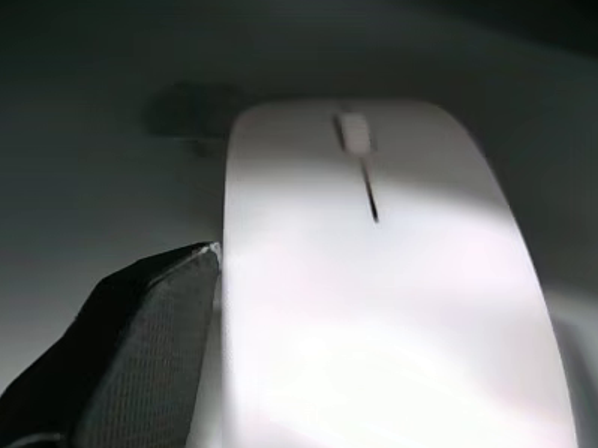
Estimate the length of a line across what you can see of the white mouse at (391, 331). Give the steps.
Actual size ≈ 5.2 cm
Opposite edges: (222, 335), (551, 329)
Apparent size = sqrt((551 - 222)^2 + (335 - 329)^2) = 329 px
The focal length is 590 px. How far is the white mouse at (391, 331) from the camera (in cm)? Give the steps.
Depth = focal length * actual size / apparent size = 590 * 5.2 / 329 = 9.3 cm
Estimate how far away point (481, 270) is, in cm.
10.2
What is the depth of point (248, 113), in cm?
12.9
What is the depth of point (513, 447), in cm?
8.3
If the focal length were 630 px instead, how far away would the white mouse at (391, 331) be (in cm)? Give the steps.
Depth = focal length * actual size / apparent size = 630 * 5.2 / 329 = 10.0 cm
